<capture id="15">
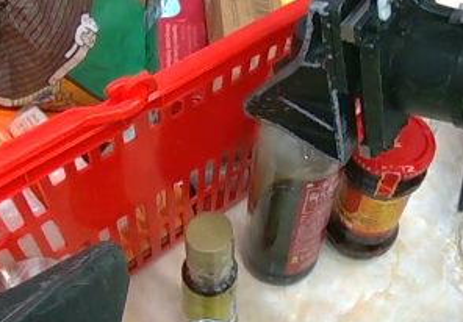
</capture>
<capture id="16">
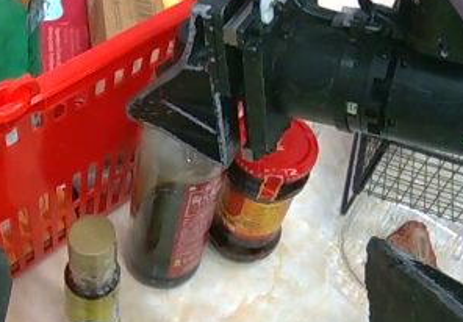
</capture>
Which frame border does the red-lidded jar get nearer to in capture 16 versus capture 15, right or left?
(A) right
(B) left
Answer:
(B) left
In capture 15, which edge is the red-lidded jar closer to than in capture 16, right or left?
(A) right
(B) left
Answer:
(A) right
